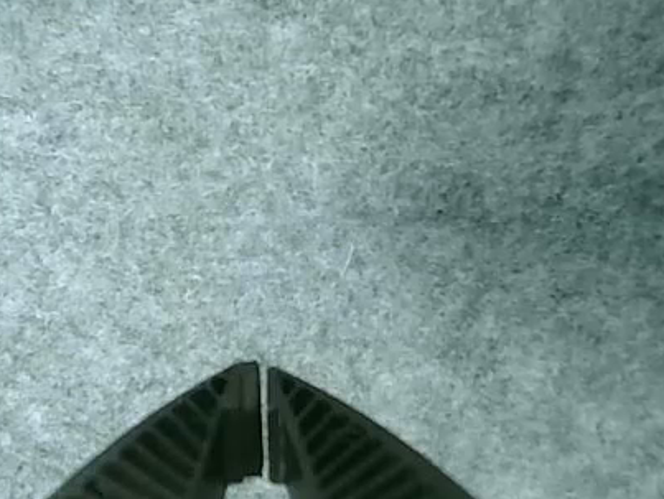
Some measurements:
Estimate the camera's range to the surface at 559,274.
0.166 metres

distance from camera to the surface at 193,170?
0.171 metres

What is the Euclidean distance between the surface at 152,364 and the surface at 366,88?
0.085 metres

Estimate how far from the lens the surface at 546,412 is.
0.171 metres

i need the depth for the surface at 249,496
0.186 metres

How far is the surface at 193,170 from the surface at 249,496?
0.083 metres

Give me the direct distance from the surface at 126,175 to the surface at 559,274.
0.101 metres

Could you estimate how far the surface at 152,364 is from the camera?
0.183 metres

